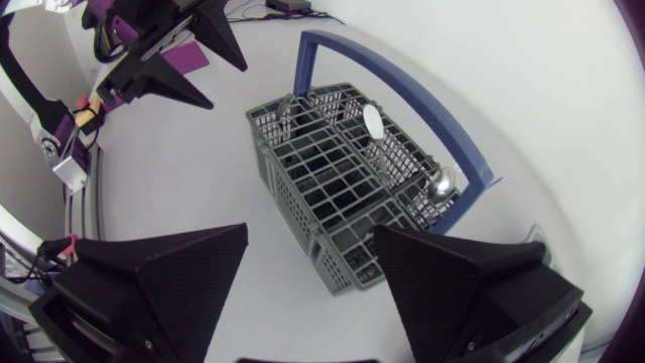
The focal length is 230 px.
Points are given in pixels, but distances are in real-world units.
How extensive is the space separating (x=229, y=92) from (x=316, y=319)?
17.97 inches

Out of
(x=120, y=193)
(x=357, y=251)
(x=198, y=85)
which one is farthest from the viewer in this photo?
(x=198, y=85)

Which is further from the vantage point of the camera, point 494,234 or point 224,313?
point 494,234

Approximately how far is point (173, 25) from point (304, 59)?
0.142m

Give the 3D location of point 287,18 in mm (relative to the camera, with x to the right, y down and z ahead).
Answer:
(-104, -617, 785)

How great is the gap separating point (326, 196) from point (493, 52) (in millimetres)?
598

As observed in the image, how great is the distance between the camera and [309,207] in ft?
0.600

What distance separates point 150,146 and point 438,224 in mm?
460

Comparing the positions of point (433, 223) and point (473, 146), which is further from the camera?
point (433, 223)

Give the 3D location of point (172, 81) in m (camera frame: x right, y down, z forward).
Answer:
(-0.118, -0.074, 0.156)

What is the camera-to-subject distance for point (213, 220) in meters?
0.291

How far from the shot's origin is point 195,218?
0.289 meters

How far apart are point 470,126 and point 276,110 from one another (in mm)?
489

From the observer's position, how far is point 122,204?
282mm

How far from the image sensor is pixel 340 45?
6.44 inches

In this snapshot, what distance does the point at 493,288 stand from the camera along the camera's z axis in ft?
0.110

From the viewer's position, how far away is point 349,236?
0.174 metres

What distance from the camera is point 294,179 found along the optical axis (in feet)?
0.647

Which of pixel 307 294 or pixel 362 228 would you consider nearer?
pixel 362 228

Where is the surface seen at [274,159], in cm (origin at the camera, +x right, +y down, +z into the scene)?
(-3.6, -0.9, 21.0)

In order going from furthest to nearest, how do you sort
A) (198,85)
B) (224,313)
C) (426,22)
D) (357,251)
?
(426,22) > (198,85) > (224,313) > (357,251)

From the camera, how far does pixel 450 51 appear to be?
20.09 inches

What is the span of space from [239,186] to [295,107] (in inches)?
5.84
